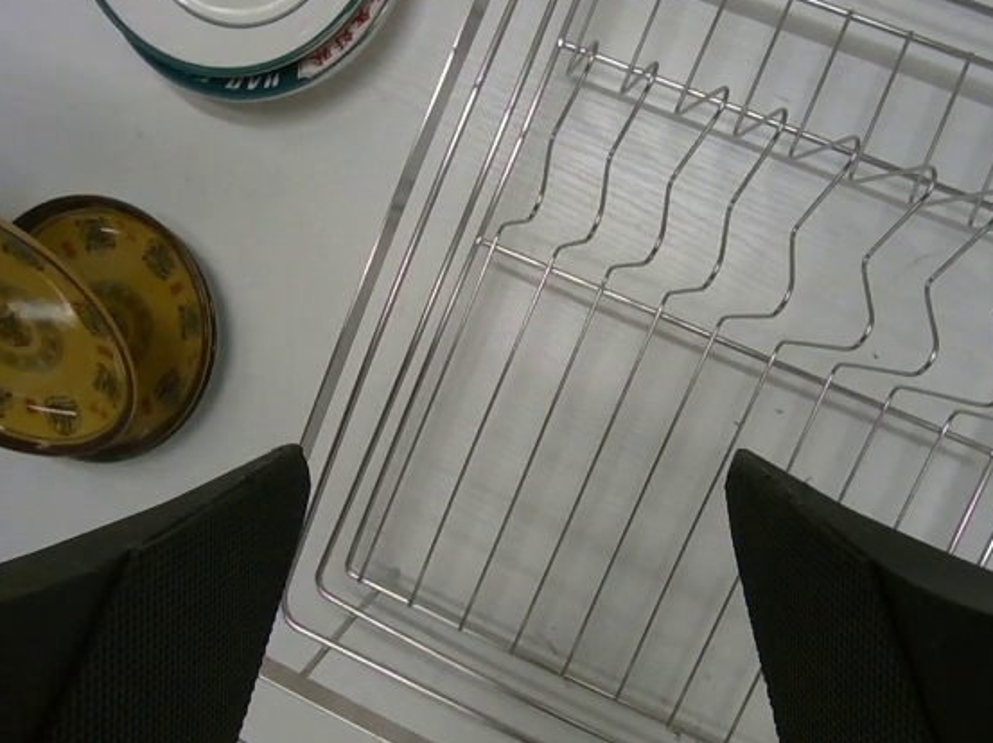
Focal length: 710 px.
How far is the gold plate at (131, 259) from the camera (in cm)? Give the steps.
Actual size ≈ 14.3 cm
Opposite edges: (93, 197), (166, 437)
Size in the image = sqrt((166 - 93)^2 + (437 - 197)^2) = 251 px
Distance = focal length * actual size / size in the image = 710 * 14.3 / 251 = 40.5 cm
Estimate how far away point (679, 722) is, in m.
0.387
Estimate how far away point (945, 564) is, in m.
0.088
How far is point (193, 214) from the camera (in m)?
0.412
